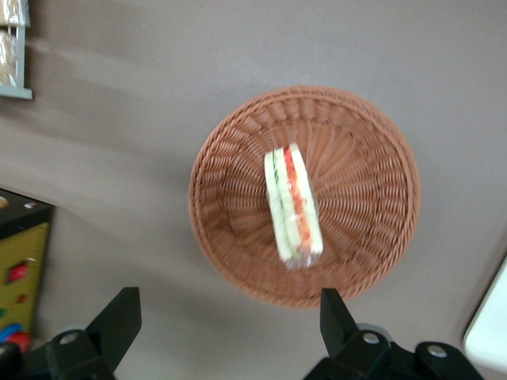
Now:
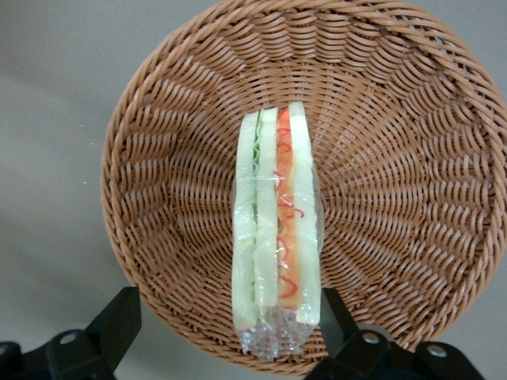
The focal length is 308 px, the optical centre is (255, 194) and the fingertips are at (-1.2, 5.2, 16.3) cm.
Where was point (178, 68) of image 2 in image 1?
[228, 135]
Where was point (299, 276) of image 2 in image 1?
[310, 229]
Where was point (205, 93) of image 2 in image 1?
[240, 144]
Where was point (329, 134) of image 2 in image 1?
[314, 157]
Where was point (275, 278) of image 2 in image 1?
[297, 232]
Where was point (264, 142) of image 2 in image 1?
[279, 167]
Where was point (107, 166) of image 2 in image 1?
[192, 193]
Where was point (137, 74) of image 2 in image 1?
[207, 141]
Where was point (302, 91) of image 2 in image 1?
[295, 135]
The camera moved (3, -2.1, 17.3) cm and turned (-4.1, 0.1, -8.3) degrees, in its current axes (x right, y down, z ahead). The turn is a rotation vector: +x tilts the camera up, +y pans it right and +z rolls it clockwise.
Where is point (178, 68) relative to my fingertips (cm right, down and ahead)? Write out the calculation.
In image 1: (228, 135)
Lens distortion: small
Corrected for the turn = (228, 135) rotated by (4.1, -0.1, 8.3) degrees = (238, 108)
Parallax in x = 238 - 178 = 60 px
Pixels from centre = 238 - 255 = -17 px
Depth = (focal length × move right - pixels from centre × move ahead) / parallax = (308 × 3 - (-17) × 17.3) / 60 = (924 - (-294.1)) / 60 = 1218.1 / 60 = 20.3 cm
Right of the camera = (x - centre x) × depth / focal length = (178 - 255) × 20.3 / 308 = -5.1 cm
Down from the camera = (y - centre y) × depth / focal length = (68 - 194) × 20.3 / 308 = -8.3 cm
From the fingertips = (right, down, depth) - fingertips = (-5.1, -8.3, 20.3) - (-1.2, 5.2, 16.3) = (-3.9, -13.5, 4.0) cm
Would the fingertips close on that exact spot? no
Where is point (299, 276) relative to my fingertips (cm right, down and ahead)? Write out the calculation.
In image 1: (310, 229)
Lens distortion: small
Corrected for the turn = (310, 229) rotated by (4.1, -0.1, 8.3) degrees = (305, 214)
Parallax in y = 214 - 276 = -62 px
Pixels from centre = 214 - 194 = 20 px
Depth = (focal length × move down - pixels from centre × move ahead) / parallax = (308 × (-2.1) - 20 × 17.3) / (-62) = (-646.8 - 346) / (-62) = -992.8 / (-62) = 16.0 cm
Right of the camera = (x - centre x) × depth / focal length = (299 - 255) × 16.0 / 308 = 2.3 cm
Down from the camera = (y - centre y) × depth / focal length = (276 - 194) × 16.0 / 308 = 4.3 cm
From the fingertips = (right, down, depth) - fingertips = (2.3, 4.3, 16.0) - (-1.2, 5.2, 16.3) = (3.5, -0.9, -0.3) cm
Would the fingertips close on that exact spot? maybe
